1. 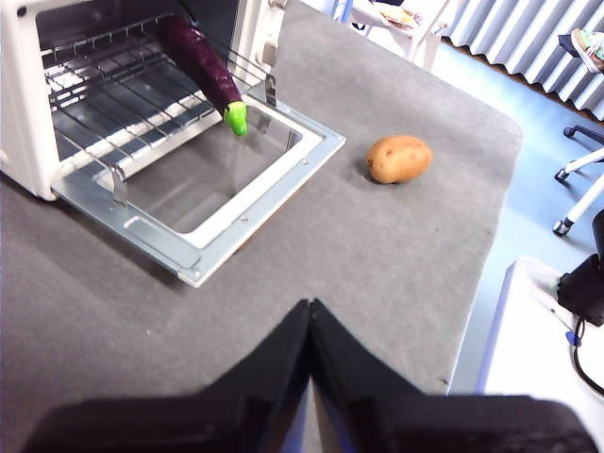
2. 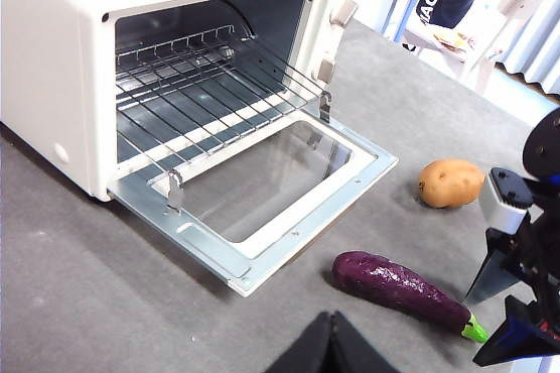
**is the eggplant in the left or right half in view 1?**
left

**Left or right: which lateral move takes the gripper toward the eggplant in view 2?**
right

